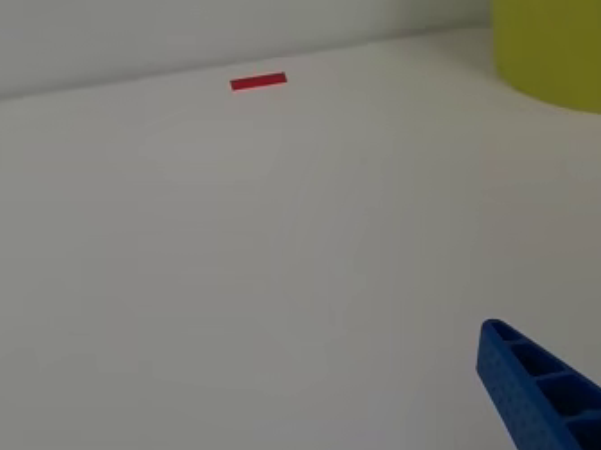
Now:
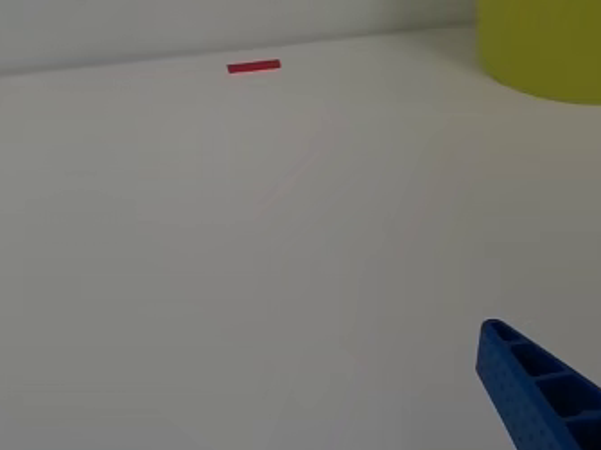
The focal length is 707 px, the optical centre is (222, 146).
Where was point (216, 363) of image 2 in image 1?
[236, 437]
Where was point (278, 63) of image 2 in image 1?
[284, 77]
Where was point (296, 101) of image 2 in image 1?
[306, 119]
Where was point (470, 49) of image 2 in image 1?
[485, 52]
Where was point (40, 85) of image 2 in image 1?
[36, 109]
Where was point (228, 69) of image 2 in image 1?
[231, 83]
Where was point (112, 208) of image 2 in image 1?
[117, 252]
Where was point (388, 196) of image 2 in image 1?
[410, 228]
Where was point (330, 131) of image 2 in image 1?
[344, 154]
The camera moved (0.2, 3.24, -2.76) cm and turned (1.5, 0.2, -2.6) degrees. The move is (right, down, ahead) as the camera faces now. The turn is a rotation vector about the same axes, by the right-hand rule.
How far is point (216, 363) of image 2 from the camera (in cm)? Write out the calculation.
Match in image 1: (236, 437)
Lens distortion: small
Corrected for the turn = (236, 437) rotated by (-1.5, -0.2, 2.6) degrees = (220, 459)
Disparity in y = 459 − 363 = 96 px
Pixels from centre = 459 − 146 = 313 px
Depth = (focal length × move down − pixels from centre × move ahead) ÷ disparity = (707 × 3.24 − 313 × (-2.76)) ÷ 96 = (2290.68 − (-863.88)) ÷ 96 = 3154.56 ÷ 96 = 32.9 cm
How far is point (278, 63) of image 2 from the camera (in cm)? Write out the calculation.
Match in image 1: (284, 77)
Lens distortion: small
Corrected for the turn = (284, 77) rotated by (-1.5, -0.2, 2.6) degrees = (284, 98)
Disparity in y = 98 − 63 = 35 px
Pixels from centre = 98 − 146 = -48 px
Depth = (focal length × move down − pixels from centre × move ahead) ÷ disparity = (707 × 3.24 − (-48) × (-2.76)) ÷ 35 = (2290.68 − 132.48) ÷ 35 = 2158.2 ÷ 35 = 61.7 cm
